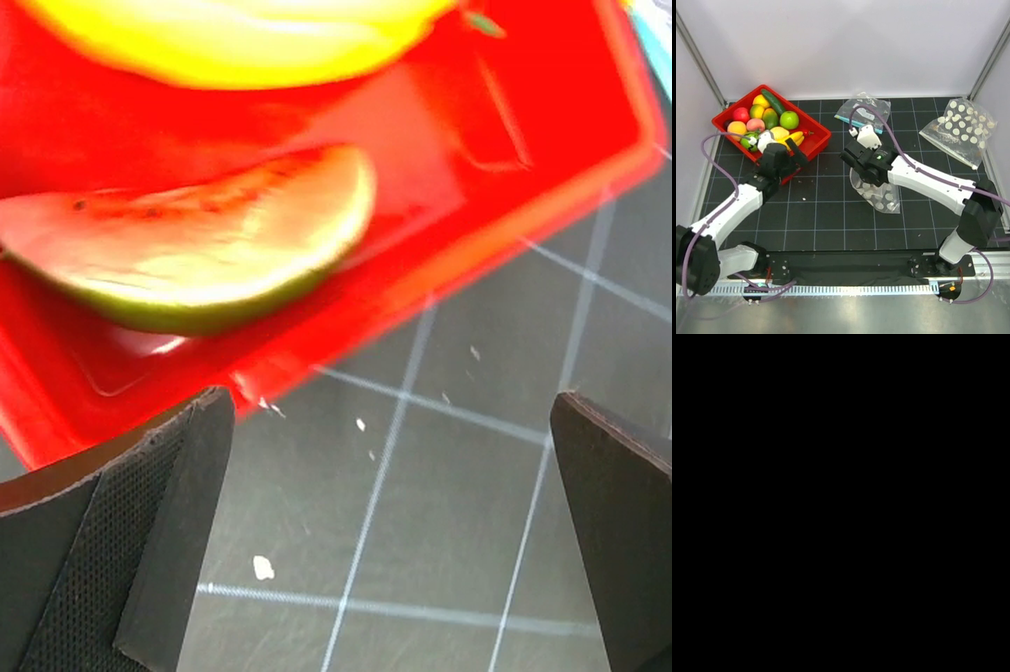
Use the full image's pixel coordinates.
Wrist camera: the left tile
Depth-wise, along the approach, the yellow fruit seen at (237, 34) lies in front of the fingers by 12 cm.
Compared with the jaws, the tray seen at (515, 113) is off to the right.
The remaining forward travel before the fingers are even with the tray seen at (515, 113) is 21 cm.
